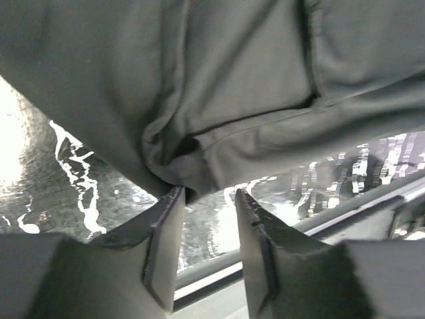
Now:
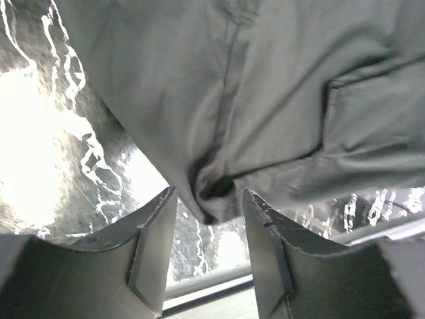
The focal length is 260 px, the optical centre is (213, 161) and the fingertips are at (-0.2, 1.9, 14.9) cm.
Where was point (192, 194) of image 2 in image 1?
[142, 160]
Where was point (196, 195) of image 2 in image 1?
[147, 160]
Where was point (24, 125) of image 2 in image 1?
out of view
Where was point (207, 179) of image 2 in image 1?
[162, 139]
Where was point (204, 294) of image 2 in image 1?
[204, 284]
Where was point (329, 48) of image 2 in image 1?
out of view
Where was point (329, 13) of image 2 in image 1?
out of view
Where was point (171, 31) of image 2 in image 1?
out of view
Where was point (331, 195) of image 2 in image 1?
[337, 149]
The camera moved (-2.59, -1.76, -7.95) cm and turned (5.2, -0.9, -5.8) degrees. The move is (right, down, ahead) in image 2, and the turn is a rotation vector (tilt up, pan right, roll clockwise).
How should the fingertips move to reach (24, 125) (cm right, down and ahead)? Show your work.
In image 1: out of view, so can't triangulate
Depth by eye ≈ 17.8 cm
Right of the camera ≈ -13.1 cm
Down from the camera ≈ -2.5 cm
From the fingertips = (right, down, depth) − fingertips = (-13.1, -2.5, 17.8) − (-0.2, 1.9, 14.9) = (-12.9, -4.4, 2.9) cm
If I closed now, would that point be between the fingertips? no
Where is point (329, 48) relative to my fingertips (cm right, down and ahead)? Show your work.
In image 1: out of view, so can't triangulate
Depth by eye ≈ 26.7 cm
Right of the camera ≈ 12.0 cm
Down from the camera ≈ -11.8 cm
From the fingertips = (right, down, depth) − fingertips = (12.0, -11.8, 26.7) − (-0.2, 1.9, 14.9) = (12.2, -13.7, 11.8) cm
If I closed now, would that point be between the fingertips? no
